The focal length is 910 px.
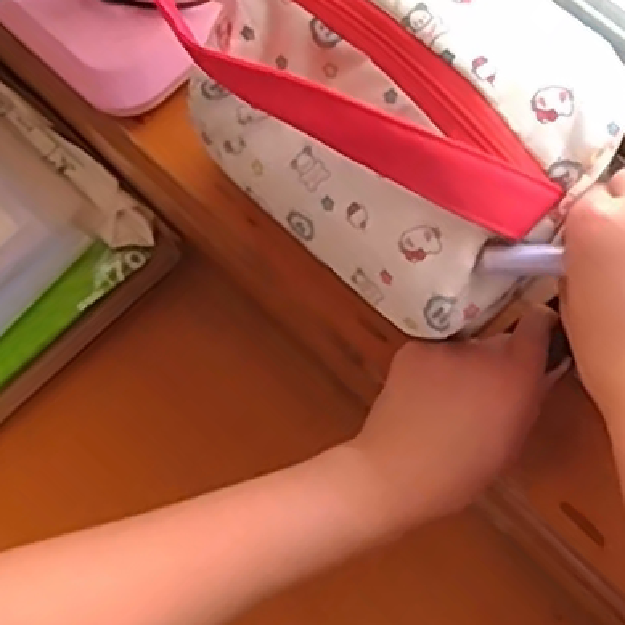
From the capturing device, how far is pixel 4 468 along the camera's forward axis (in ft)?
2.108

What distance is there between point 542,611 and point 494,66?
367 millimetres

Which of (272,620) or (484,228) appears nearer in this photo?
(484,228)

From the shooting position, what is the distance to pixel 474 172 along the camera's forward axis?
1.262ft

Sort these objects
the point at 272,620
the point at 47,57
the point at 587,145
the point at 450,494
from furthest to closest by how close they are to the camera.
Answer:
the point at 272,620 > the point at 47,57 > the point at 450,494 > the point at 587,145

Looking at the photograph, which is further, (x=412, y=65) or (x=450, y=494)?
(x=450, y=494)

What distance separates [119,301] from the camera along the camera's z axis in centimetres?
64.1

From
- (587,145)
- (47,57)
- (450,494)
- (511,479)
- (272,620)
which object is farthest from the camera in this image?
(272,620)

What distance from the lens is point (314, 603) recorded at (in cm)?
61.3

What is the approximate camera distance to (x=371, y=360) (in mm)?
530

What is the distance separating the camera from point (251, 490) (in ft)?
1.413

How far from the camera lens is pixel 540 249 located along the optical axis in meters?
0.399

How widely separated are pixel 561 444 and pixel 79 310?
12.86 inches

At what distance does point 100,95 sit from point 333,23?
18.9cm

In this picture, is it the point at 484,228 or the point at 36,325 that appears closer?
the point at 484,228

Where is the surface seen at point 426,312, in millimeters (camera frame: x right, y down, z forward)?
(53, 0, 419)

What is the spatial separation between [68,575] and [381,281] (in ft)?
0.591

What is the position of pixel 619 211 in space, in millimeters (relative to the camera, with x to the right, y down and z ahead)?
(128, -42, 366)

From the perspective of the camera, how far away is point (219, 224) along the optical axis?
0.562 m

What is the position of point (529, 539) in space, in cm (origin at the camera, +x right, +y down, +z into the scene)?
(11.8, 12.2, 49.5)

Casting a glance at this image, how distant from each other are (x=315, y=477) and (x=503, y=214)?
0.155 meters

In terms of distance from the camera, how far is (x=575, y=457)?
47.8cm

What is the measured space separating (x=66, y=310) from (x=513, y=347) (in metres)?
0.308
